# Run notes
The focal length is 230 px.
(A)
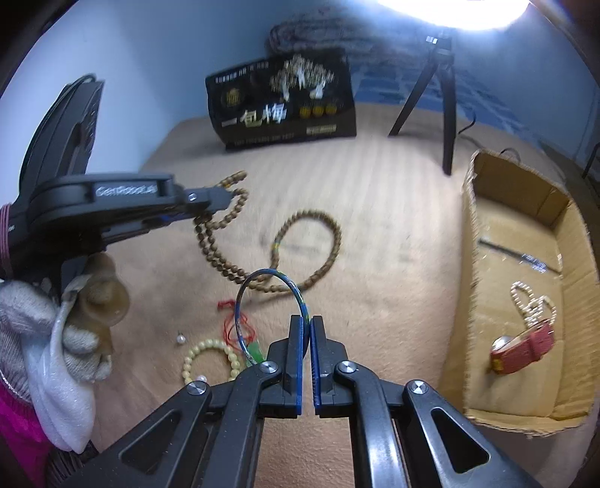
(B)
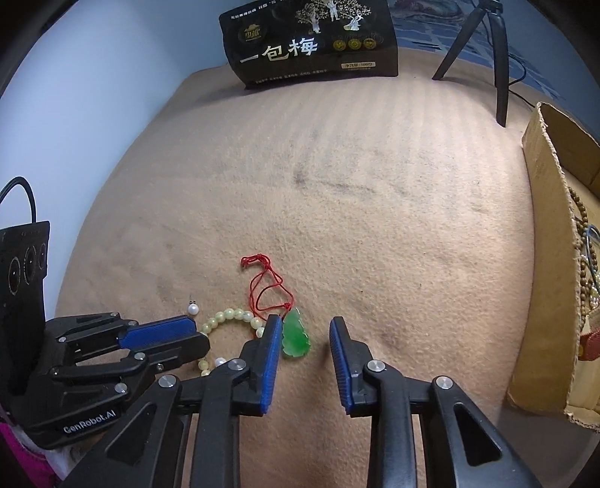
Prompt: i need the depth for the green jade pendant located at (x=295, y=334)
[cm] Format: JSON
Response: {"value_cm": 13.8}

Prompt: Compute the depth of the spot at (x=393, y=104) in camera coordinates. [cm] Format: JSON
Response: {"value_cm": 20.0}

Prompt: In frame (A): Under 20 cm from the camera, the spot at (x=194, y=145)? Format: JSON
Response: {"value": false}

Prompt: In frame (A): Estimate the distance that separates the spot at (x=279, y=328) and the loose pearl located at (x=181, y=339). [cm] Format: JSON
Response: {"value_cm": 10.2}

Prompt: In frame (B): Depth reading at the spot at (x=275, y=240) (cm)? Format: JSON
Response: {"value_cm": 16.9}

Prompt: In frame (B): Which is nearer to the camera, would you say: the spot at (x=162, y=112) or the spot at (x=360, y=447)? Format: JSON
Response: {"value": "spot at (x=360, y=447)"}

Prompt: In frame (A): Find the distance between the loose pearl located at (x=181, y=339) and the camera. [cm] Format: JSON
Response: {"value_cm": 19.7}

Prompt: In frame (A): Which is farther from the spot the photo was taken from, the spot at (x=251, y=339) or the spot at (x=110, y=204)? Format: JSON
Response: {"value": "spot at (x=251, y=339)"}

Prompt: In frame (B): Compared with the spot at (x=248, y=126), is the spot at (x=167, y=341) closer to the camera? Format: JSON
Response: {"value": true}

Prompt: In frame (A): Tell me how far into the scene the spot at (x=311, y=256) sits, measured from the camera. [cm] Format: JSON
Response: {"value_cm": 22.5}

